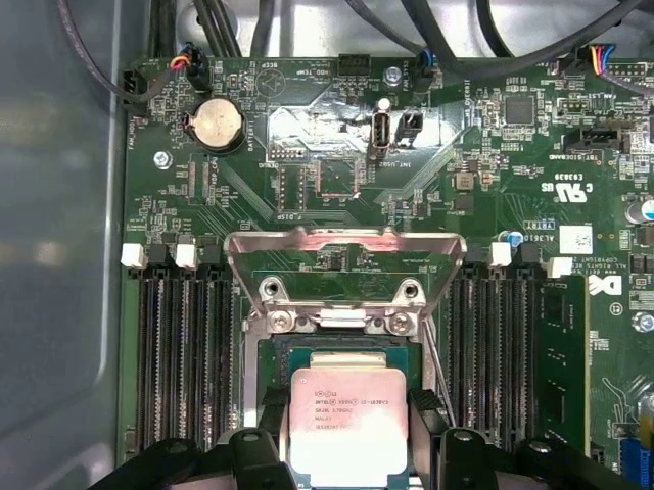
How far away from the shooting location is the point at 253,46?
0.184 meters

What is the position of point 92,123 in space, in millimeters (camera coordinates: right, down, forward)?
(-89, -48, 151)

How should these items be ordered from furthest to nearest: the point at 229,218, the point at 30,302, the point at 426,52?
the point at 229,218 → the point at 426,52 → the point at 30,302

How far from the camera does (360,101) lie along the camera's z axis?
0.551 ft

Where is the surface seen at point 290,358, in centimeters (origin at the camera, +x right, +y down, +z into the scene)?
(-1.4, 4.1, 15.3)

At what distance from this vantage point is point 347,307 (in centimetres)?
16.0

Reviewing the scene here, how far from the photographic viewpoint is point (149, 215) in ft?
0.552

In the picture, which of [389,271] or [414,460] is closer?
[414,460]

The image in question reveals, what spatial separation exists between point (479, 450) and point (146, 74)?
0.184m

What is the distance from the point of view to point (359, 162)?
167 mm

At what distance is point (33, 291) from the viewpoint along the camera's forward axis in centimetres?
12.3

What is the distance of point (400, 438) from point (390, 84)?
5.45 inches

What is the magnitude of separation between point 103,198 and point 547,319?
17.7 cm

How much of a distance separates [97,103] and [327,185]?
94mm

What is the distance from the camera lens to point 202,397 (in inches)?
6.44

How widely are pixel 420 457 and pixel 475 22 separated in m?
0.180

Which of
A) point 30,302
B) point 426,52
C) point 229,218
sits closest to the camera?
point 30,302

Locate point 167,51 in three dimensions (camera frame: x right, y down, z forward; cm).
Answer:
(-7.4, -9.2, 18.6)

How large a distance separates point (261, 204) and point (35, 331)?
88 millimetres

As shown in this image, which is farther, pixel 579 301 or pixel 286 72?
pixel 286 72

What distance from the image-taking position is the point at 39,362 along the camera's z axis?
4.96 inches

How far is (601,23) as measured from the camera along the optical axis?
6.03 inches
